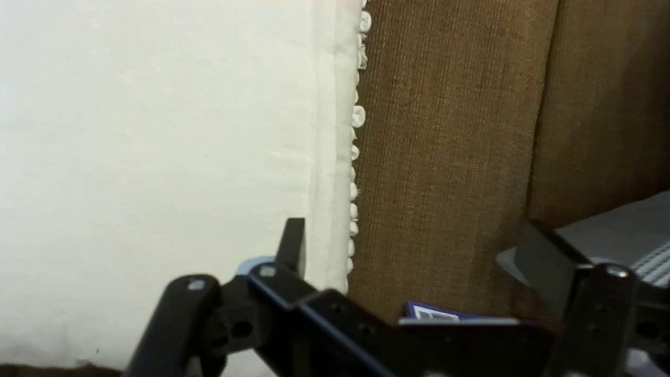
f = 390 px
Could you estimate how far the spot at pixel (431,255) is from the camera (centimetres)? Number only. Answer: 45.6
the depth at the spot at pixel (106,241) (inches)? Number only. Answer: 11.5
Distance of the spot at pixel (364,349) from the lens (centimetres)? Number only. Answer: 7.8
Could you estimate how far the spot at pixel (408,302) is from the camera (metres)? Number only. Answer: 0.449
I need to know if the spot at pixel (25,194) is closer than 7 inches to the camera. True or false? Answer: false
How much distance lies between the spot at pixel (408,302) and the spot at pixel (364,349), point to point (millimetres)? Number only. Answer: 391
